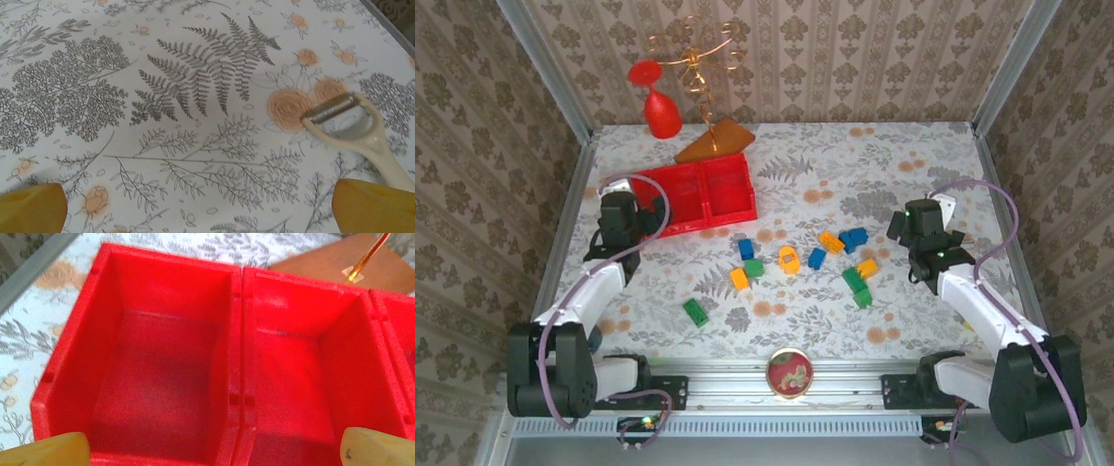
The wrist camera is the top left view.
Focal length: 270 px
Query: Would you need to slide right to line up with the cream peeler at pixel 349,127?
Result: Yes.
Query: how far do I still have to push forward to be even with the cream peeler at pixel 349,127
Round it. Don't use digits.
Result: Twelve centimetres.
